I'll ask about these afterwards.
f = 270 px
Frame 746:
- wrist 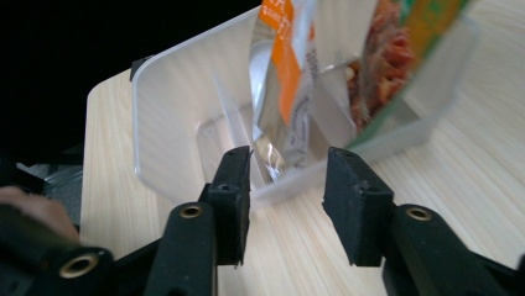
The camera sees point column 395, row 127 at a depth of 245mm.
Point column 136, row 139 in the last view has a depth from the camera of 192mm.
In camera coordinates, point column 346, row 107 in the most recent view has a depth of 269mm.
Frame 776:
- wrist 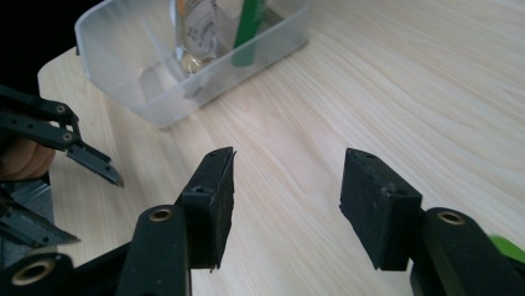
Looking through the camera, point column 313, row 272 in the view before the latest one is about 200mm away.
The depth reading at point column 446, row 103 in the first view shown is 196mm.
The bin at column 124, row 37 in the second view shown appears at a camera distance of 337mm.
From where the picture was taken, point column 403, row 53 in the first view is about 157mm away.
